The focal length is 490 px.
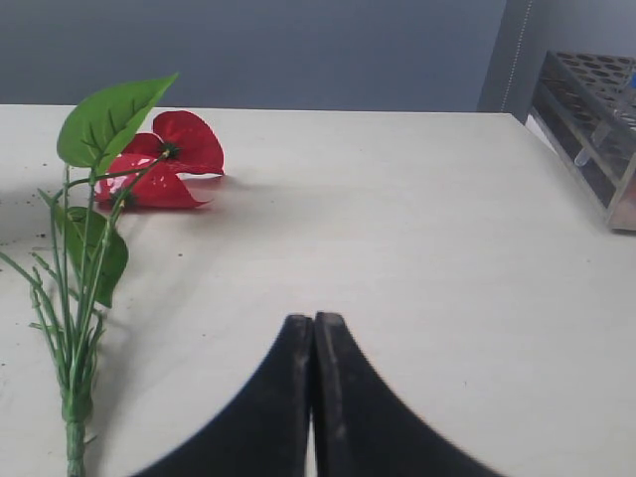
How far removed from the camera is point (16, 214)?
0.447 m

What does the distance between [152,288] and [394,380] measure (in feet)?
0.634

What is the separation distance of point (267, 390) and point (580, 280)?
407 mm

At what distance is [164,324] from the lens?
35.2cm

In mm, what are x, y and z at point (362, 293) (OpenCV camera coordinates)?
(36, 60, 388)

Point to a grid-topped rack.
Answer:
[590,109]

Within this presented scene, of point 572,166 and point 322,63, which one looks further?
point 322,63

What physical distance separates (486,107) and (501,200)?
0.765m

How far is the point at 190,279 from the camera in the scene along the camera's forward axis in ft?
1.280

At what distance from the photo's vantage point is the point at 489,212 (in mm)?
495

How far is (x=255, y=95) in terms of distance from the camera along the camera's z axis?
39.32 inches

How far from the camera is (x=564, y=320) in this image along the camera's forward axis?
1.239ft

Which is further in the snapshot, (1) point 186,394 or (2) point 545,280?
(2) point 545,280

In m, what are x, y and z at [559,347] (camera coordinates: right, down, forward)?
(0.175, 0.093, 0.356)

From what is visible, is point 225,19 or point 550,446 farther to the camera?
point 225,19

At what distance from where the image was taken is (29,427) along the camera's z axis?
0.929ft

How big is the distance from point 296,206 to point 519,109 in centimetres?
88.3

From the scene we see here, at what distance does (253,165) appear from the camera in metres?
0.544
